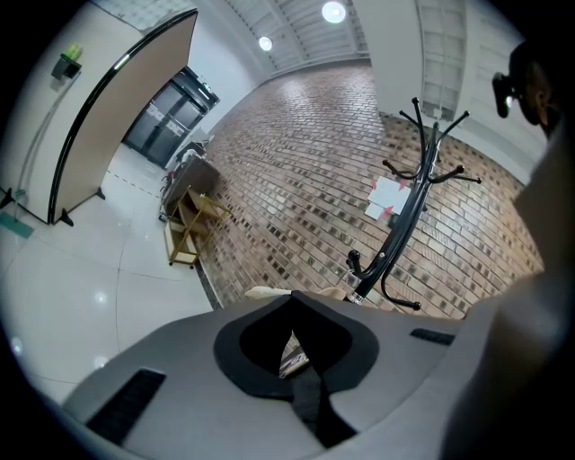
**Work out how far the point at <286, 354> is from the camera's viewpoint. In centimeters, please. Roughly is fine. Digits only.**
64

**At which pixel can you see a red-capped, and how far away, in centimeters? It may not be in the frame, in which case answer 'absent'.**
absent

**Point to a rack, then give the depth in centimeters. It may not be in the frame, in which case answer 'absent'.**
<404, 225>, 26 cm

